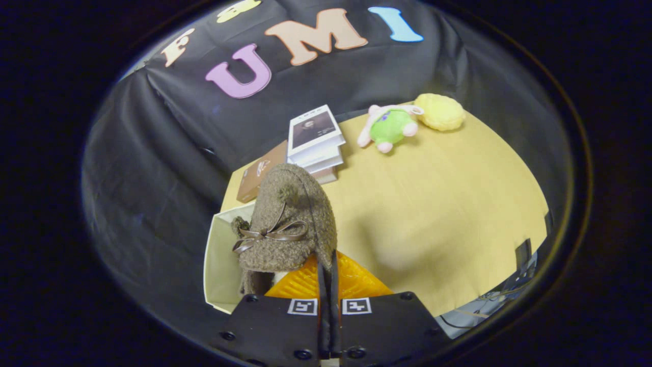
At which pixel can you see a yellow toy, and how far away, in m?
[440, 112], 0.369 m

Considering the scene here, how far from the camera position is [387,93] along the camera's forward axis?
0.638 meters

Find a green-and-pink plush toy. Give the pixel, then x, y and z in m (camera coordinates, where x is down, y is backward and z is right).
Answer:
(389, 127), at (-0.193, -0.403, 0.162)

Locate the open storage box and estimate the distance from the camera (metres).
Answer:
(219, 260), 0.292 metres

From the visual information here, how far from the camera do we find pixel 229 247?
1.103 feet

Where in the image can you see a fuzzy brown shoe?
(290, 219)

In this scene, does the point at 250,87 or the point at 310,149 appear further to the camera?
the point at 250,87

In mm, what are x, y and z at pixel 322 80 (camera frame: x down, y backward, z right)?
(-570, -603, -33)

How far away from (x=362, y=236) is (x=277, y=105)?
2.507ft

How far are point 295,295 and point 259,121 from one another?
901 millimetres

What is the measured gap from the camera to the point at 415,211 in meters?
0.342

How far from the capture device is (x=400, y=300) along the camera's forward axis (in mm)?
61

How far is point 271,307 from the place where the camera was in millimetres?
59

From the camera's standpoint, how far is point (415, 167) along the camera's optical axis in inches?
15.84

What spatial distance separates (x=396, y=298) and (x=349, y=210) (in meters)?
0.348

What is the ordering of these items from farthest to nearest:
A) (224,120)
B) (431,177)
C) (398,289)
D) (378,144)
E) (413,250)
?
(224,120) > (378,144) > (431,177) > (413,250) > (398,289)

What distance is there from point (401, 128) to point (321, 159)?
0.783 ft

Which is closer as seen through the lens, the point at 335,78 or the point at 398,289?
the point at 398,289

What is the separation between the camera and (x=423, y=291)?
0.228m

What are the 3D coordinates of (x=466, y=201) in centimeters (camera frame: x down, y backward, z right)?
(3.0, -29.7, 32.2)

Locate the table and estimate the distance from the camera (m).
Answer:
[448, 204], 0.315 m

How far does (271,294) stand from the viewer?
76 millimetres
